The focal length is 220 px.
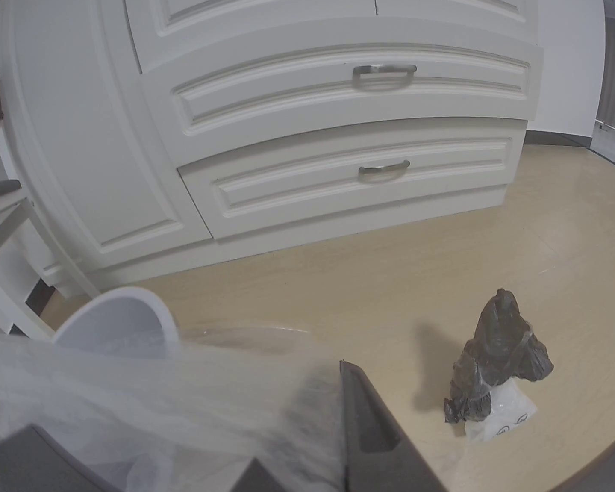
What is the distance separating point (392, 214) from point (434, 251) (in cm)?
13.3

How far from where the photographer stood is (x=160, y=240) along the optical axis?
1.601 feet

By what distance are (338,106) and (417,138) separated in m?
0.173

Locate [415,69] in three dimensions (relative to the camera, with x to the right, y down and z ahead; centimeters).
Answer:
(16.8, -29.3, 27.9)

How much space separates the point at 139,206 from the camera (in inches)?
16.85

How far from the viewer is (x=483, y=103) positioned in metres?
0.310

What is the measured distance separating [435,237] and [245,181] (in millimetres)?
440

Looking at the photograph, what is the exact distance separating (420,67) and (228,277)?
57.8cm

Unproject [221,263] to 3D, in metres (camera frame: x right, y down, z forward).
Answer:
(-0.225, 0.044, 0.564)

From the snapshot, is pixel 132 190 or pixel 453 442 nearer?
pixel 453 442

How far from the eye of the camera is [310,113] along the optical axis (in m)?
0.336

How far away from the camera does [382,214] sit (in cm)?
50.4

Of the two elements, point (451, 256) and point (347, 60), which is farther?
point (451, 256)

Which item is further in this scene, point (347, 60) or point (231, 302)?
point (231, 302)

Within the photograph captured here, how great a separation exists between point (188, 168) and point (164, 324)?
13.74 inches

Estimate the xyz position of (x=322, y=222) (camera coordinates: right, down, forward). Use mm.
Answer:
(35, -53, 508)

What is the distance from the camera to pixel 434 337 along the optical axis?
1.002ft

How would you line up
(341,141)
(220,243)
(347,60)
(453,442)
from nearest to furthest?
1. (453,442)
2. (347,60)
3. (341,141)
4. (220,243)

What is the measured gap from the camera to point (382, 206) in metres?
0.487

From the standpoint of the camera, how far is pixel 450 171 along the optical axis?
42.6 cm

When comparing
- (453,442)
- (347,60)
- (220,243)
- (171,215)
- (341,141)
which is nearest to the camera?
(453,442)

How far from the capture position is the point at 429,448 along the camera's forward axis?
19.2 cm

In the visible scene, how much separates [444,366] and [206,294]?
0.495 m
